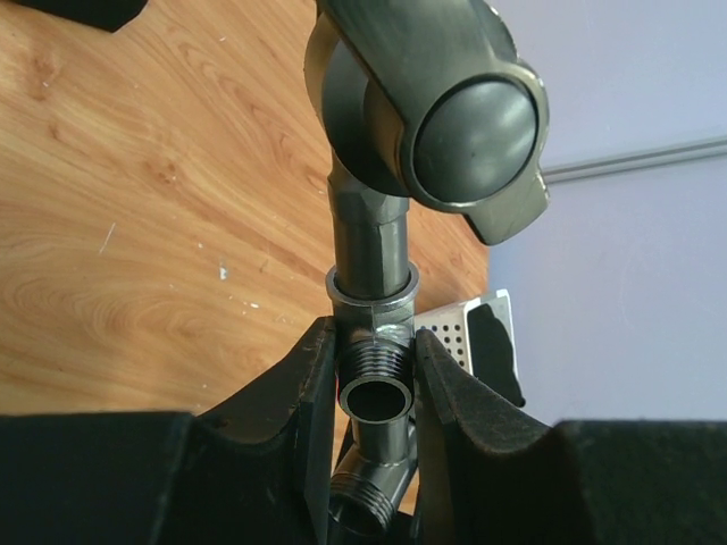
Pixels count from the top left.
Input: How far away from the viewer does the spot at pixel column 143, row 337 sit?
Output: Around 32.1 cm
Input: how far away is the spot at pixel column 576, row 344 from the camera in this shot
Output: Around 88.6 cm
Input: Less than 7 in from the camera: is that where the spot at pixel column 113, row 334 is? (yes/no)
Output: No
